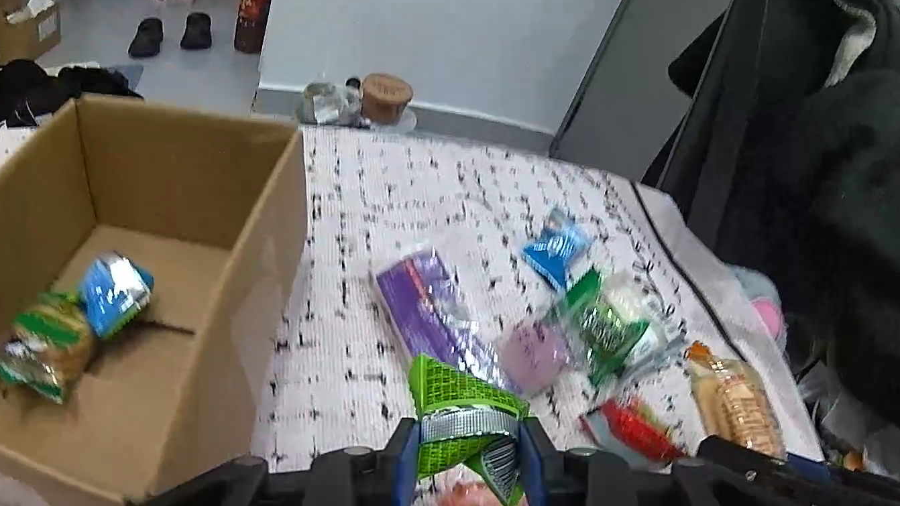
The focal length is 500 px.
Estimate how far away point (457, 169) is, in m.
0.409
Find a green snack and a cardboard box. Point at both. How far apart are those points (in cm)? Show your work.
Green snack: pixel (590, 318), depth ≈ 29.6 cm
Cardboard box: pixel (199, 197), depth ≈ 26.4 cm
Offset across the image ≈ 24.6 cm
Depth offset = 29.6 − 26.4 = 3.2 cm
Distance = √(offset across the image² + depth offset²) = √(24.6² + 3.2²) = 24.8 cm
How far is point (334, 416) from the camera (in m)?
0.252
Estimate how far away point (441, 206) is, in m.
0.374
